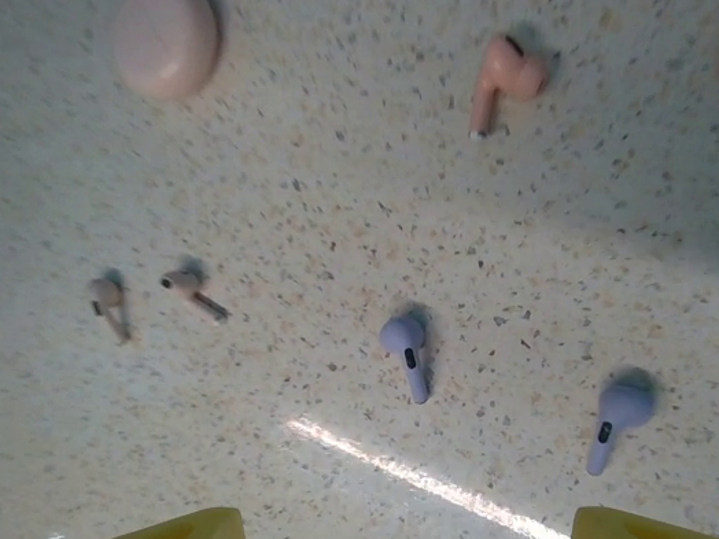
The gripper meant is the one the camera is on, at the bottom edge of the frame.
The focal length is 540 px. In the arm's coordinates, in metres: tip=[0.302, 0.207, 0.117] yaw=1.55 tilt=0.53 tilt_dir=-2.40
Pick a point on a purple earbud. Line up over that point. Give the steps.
Purple earbud: pixel (401, 336)
Spot straight below the gripper: (516, 407)
Error right in the image ~ -0.039 m
Error up in the image ~ 0.025 m
Image right, in the arm's axes = (cos(yaw), sin(yaw)) = (cos(1.55), sin(1.55)) = (0.021, 1.000)
Image up, in the arm's axes = (-sin(yaw), cos(yaw)) = (-1.000, 0.021)
Move = error right * image right + error up * image up = -0.039 * (0.021, 1.000) + 0.025 * (-1.000, 0.021) = (-0.026, -0.038) m
New position = tip + move = (0.302, 0.207) + (-0.026, -0.038) = (0.276, 0.169) m
Distance to move = sqrt((-0.026)**2 + (-0.038)**2) = 0.046 m
Lined up before moving (within 0.02 m)? 0.046 >= 0.02, so no
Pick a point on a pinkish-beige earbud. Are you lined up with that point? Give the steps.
Pinkish-beige earbud: pixel (513, 74)
Spot straight below the gripper: (516, 407)
Error right in the image ~ 0.001 m
Error up in the image ~ 0.109 m
Image right, in the arm's axes = (cos(yaw), sin(yaw)) = (cos(1.55), sin(1.55)) = (0.021, 1.000)
Image up, in the arm's axes = (-sin(yaw), cos(yaw)) = (-1.000, 0.021)
Move = error right * image right + error up * image up = 0.001 * (0.021, 1.000) + 0.109 * (-1.000, 0.021) = (-0.109, 0.003) m
New position = tip + move = (0.302, 0.207) + (-0.109, 0.003) = (0.193, 0.210) m
Distance to move = sqrt((-0.109)**2 + 0.003**2) = 0.109 m
Lined up (within 0.02 m)? 0.109 >= 0.02, so no
